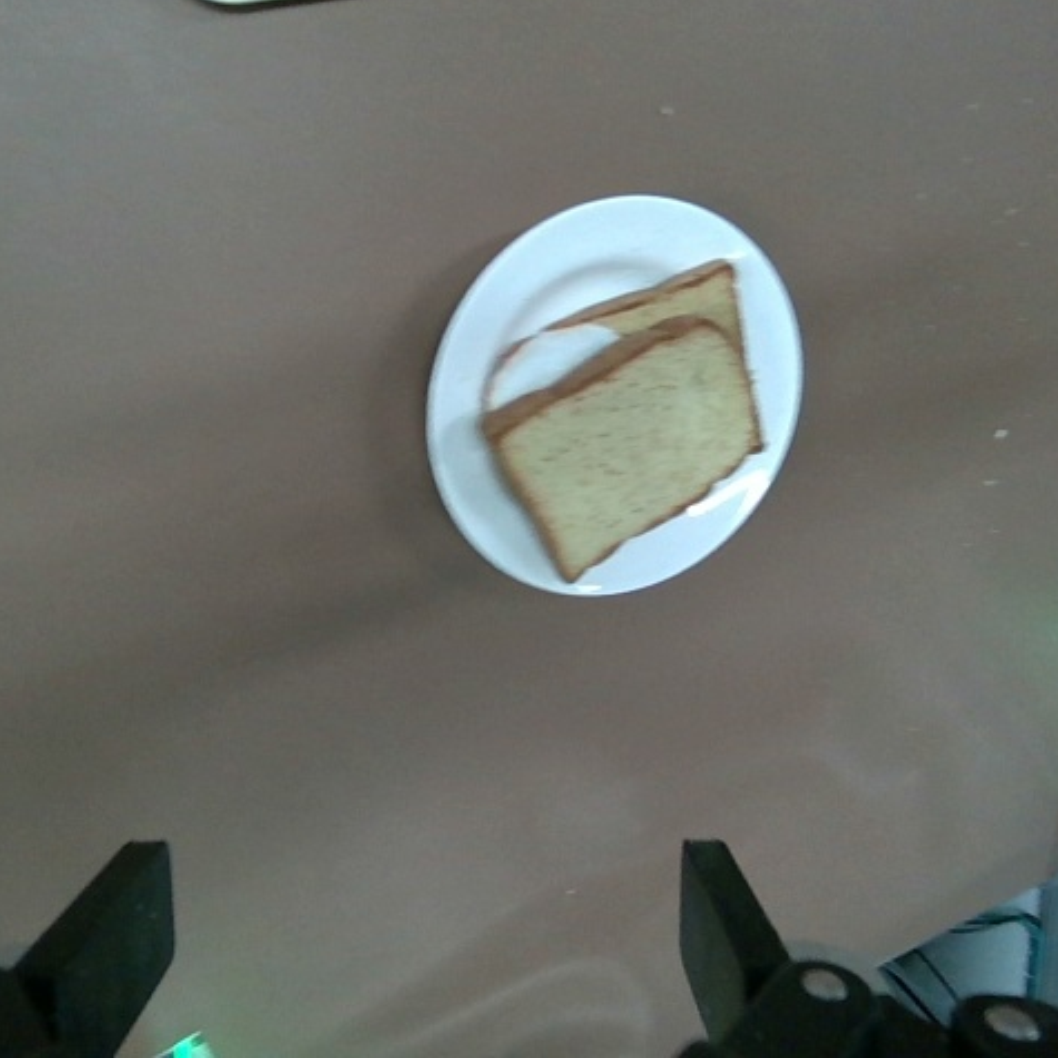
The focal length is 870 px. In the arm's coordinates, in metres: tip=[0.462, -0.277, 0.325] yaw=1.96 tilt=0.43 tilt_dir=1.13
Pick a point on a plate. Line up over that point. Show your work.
Plate: pixel (564, 266)
Spot straight below the gripper: (276, 421)
Error right in the image ≈ 0.154 m
Error up in the image ≈ 0.073 m
Image right, in the arm's axes = (cos(yaw), sin(yaw)) = (cos(1.96), sin(1.96)) = (-0.379, 0.925)
Image up, in the arm's axes = (-sin(yaw), cos(yaw)) = (-0.925, -0.379)
Move = error right × image right + error up × image up = 0.154 × (-0.379, 0.925) + 0.073 × (-0.925, -0.379) = (-0.126, 0.115) m
Target = tip + move = (0.462, -0.277) + (-0.126, 0.115) = (0.336, -0.162) m
Distance to move = √((-0.126)² + 0.115²) = 0.171 m
Lined up to begin with (within 0.02 m)? 0.171 ≥ 0.02, so no
